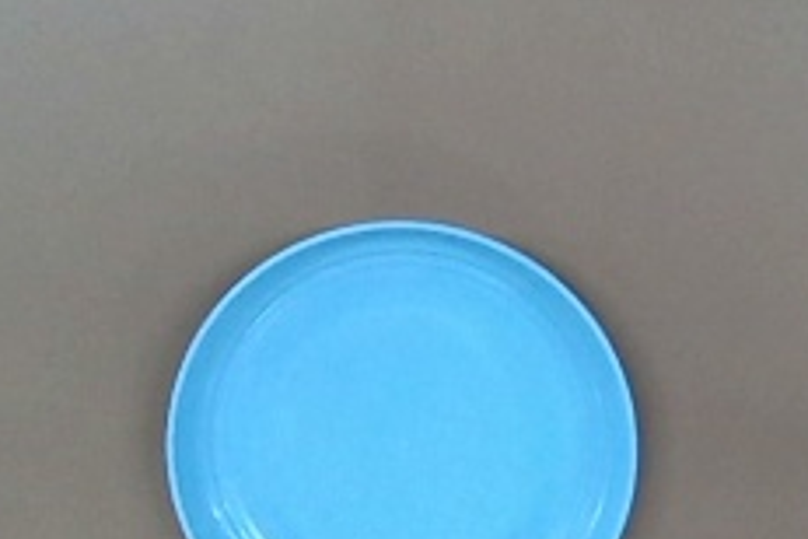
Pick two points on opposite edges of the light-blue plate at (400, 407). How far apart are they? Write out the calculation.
Physical span: about 19.8 cm
Opposite edges: (169, 448), (634, 448)
Span in pixels = 634 - 169 = 465 px
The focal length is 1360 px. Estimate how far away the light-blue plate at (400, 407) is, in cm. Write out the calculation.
Distance from the camera = focal length * physical span / span in pixels = 1360 * 19.8 / 465 = 57.9 cm
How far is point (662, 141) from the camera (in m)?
0.566
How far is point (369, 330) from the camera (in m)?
0.579
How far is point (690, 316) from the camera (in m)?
0.581
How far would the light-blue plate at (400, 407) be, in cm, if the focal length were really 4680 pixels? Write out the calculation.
Distance from the camera = focal length * physical span / span in pixels = 4680 * 19.8 / 465 = 199.3 cm
